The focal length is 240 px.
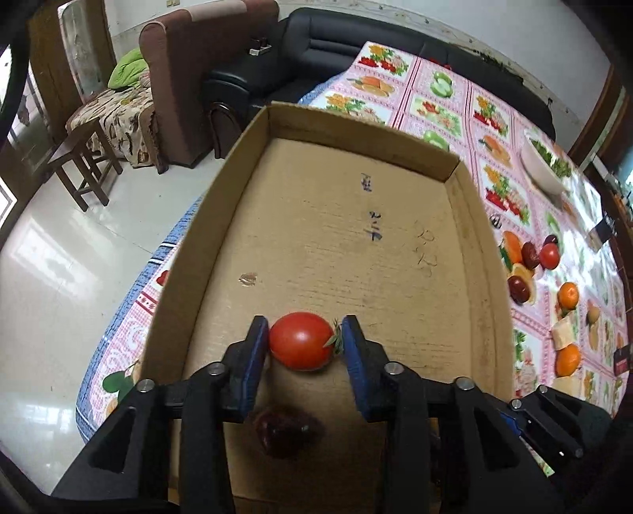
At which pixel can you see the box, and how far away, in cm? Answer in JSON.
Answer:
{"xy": [479, 253], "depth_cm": 16.2}

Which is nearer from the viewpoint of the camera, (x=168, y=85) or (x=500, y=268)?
(x=500, y=268)

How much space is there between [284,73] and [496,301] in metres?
1.397

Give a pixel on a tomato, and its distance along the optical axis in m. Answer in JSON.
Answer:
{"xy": [303, 341], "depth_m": 0.101}

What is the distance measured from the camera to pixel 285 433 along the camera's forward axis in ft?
0.297

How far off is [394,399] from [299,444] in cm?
6.0

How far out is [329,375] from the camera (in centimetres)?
12.5

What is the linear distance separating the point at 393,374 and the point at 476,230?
0.165 meters

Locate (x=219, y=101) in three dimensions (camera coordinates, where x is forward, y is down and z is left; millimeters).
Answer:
(989, -797, 429)

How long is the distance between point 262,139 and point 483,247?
0.212m

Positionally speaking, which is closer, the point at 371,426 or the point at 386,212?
the point at 371,426

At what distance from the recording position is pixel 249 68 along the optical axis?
91.0 centimetres

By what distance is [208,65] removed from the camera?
86.2 centimetres

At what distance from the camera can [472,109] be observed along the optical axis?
1.064 feet

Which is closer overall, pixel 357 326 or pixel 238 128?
pixel 357 326

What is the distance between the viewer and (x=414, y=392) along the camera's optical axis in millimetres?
64

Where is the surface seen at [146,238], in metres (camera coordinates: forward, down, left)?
(1.053, -0.106, 0.807)

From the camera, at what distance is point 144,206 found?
1143 mm

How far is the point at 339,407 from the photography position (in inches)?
4.60
